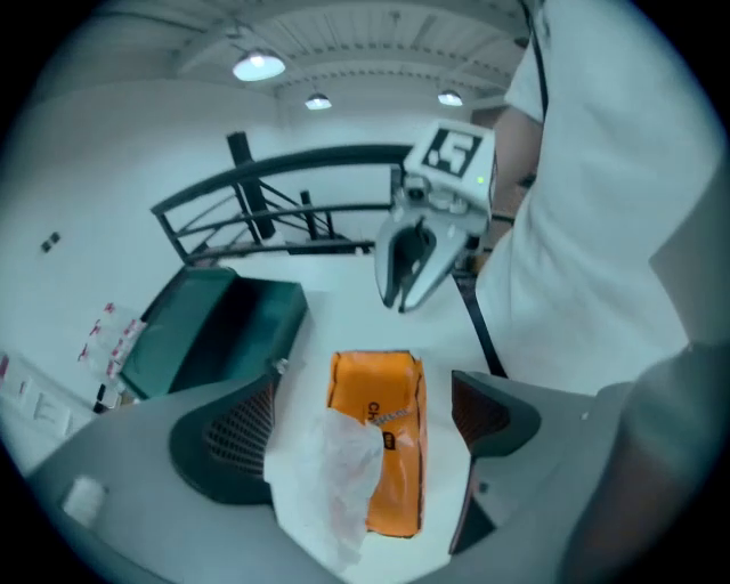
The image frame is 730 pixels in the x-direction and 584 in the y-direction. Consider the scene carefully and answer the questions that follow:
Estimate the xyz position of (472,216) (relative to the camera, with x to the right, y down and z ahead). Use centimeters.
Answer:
(9.5, -6.5, 12.9)

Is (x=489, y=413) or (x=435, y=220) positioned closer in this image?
(x=489, y=413)

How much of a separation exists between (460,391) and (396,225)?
0.145m

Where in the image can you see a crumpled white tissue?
[330,480]

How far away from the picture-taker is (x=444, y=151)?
0.115 meters

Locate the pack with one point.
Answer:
(389, 456)

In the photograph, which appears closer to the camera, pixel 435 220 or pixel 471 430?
pixel 471 430

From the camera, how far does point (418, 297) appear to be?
138 mm

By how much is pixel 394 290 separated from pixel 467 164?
0.125 m

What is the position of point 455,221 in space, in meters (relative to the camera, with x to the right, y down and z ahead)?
(0.081, -0.061, 0.136)

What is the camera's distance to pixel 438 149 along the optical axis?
4.60 inches

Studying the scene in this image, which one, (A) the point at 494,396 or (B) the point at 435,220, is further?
(B) the point at 435,220

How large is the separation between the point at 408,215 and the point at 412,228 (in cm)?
1.4

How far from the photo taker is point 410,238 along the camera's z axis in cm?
16.6

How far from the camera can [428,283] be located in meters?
0.137

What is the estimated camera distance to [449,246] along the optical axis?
134 mm

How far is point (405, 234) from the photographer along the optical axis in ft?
0.530

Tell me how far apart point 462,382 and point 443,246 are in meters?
0.109

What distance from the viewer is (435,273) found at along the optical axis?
13.6cm
